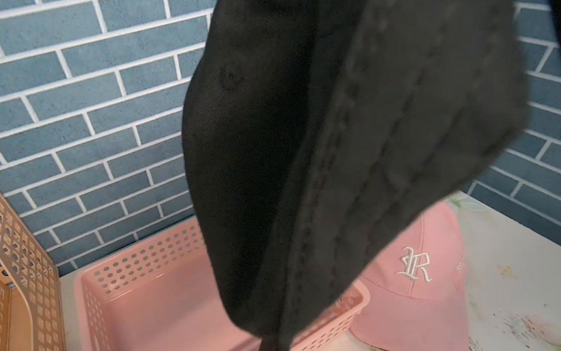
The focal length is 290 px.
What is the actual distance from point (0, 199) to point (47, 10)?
0.819 ft

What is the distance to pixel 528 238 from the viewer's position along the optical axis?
0.585 metres

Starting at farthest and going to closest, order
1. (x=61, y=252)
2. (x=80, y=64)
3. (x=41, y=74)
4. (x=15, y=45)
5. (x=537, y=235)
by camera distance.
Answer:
(x=537, y=235), (x=61, y=252), (x=80, y=64), (x=41, y=74), (x=15, y=45)

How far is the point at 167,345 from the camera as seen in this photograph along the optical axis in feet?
1.267

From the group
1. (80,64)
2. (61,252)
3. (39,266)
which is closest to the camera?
(80,64)

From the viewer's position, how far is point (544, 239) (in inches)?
23.14

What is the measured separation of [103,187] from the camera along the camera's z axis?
458 millimetres

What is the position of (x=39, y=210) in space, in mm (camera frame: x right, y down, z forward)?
(-386, 52, 398)

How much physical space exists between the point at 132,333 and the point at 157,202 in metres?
0.231

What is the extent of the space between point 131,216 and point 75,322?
0.630 ft

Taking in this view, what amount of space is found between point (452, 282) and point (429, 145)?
1.532 ft

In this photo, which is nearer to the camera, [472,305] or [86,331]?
[86,331]

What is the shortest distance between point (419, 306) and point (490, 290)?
0.144 m

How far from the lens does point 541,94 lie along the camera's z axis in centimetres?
57.3

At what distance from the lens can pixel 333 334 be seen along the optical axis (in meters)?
0.394

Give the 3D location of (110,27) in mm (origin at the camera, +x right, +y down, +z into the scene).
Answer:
(-225, -182, 358)

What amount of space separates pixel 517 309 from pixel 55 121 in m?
0.709

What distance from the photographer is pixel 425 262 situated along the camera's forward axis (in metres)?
0.426

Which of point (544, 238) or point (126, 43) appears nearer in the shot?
point (126, 43)

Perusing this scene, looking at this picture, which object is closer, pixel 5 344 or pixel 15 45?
pixel 15 45

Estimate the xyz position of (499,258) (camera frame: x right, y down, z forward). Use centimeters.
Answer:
(35.4, 13.2, 54.7)

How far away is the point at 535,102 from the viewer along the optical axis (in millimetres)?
580

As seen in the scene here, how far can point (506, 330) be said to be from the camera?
451mm
